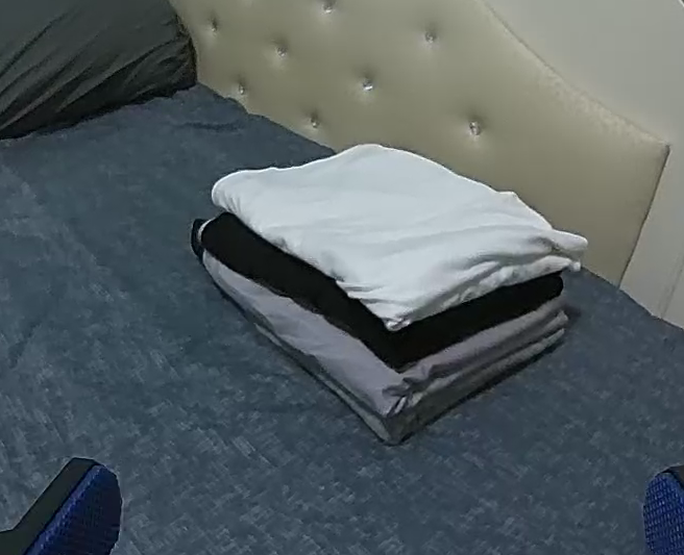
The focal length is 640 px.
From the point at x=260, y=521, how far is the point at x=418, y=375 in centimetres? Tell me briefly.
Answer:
Roughly 17.6cm.
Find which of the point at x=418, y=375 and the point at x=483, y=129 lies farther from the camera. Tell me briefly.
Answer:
Looks like the point at x=483, y=129.
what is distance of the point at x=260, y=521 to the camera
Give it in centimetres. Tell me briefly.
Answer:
Roughly 46.8cm.
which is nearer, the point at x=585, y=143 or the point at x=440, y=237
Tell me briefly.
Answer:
The point at x=440, y=237 is the nearer one.
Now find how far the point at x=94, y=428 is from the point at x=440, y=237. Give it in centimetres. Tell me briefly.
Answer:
It comes to 35.5cm.
